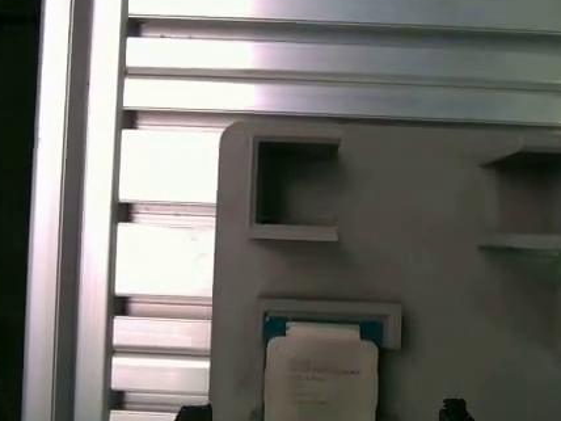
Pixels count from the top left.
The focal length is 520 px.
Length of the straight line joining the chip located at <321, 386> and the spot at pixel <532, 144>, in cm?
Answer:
11.6 cm
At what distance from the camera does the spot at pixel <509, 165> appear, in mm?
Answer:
206 mm
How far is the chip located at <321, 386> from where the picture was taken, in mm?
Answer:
197 mm
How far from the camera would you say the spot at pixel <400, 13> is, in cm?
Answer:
22.3 cm
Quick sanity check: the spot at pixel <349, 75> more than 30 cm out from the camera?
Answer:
No
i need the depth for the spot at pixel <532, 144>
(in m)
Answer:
0.177 m
